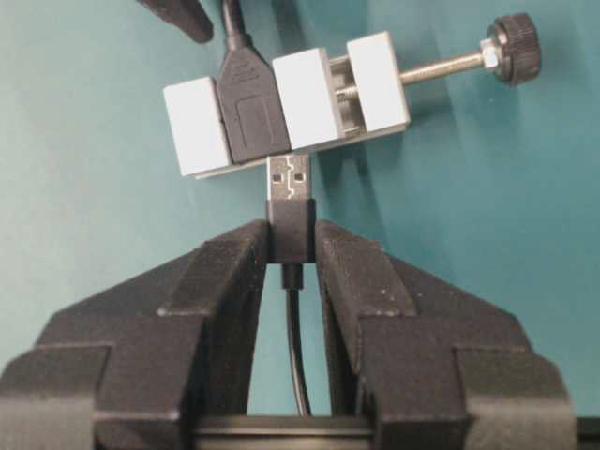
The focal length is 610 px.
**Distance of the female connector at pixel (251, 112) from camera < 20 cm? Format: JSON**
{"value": true}

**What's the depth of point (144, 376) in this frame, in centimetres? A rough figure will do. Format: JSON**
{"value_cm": 7}

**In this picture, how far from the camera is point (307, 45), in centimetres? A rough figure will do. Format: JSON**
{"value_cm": 17}

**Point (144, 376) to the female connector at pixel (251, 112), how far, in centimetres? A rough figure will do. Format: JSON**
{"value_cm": 10}

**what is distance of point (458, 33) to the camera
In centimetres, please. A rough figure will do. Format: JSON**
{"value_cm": 17}

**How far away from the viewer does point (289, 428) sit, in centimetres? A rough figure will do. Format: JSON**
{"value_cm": 7}

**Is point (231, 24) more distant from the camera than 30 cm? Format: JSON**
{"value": false}

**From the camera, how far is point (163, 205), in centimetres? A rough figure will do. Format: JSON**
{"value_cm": 18}

